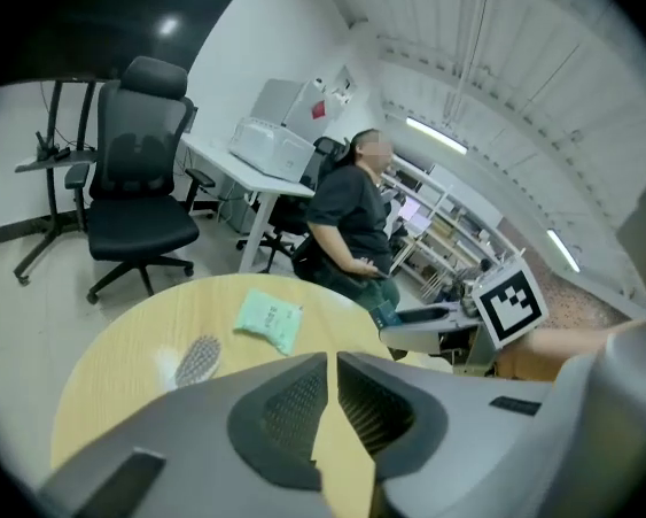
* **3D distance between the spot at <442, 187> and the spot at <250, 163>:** 14.3 feet
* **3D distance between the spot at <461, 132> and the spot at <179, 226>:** 17.1 feet
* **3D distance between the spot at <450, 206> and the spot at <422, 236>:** 5.0 feet
